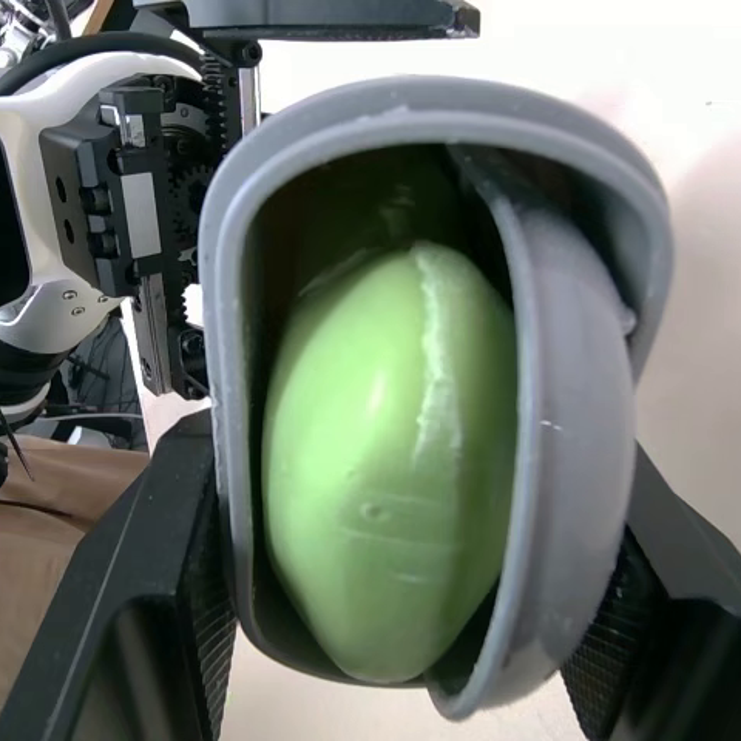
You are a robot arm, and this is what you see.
To grasp the green soap bar near x=389, y=446, the gripper must open about 0.9 inches.
In the real world, the longest dimension of the green soap bar near x=389, y=446 is about 1.8 inches.
Looking through the camera, the green soap bar near x=389, y=446 is about 2.1 inches away.
